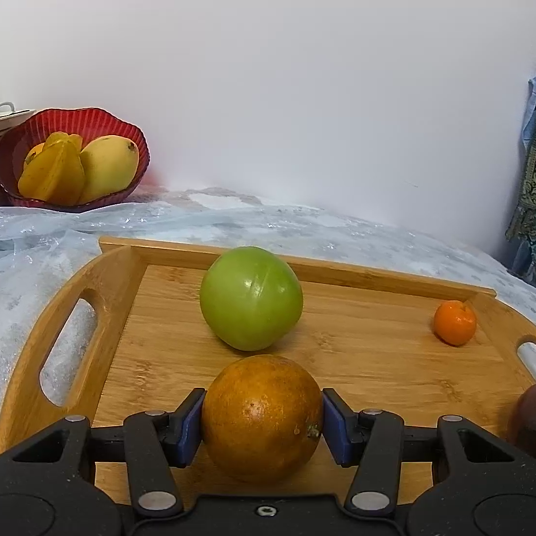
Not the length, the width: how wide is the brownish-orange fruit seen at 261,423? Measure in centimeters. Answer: 4.3
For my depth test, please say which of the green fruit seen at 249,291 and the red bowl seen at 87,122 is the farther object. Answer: red bowl
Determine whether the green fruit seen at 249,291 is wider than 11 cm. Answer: Nope
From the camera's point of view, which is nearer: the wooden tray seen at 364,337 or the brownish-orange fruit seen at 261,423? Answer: brownish-orange fruit
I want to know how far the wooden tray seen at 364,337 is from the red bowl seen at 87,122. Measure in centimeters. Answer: 50.0
